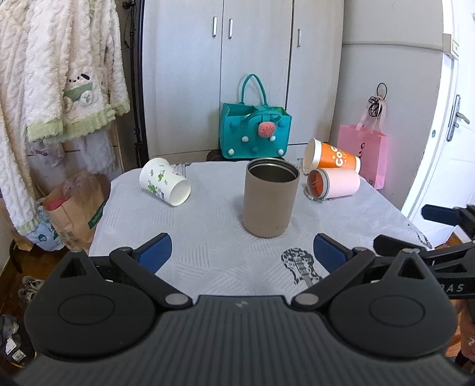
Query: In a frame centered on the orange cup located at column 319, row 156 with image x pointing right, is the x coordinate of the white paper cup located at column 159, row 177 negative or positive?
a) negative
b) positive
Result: a)
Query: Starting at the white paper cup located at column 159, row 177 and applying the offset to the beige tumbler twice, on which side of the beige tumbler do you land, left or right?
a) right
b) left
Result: a)
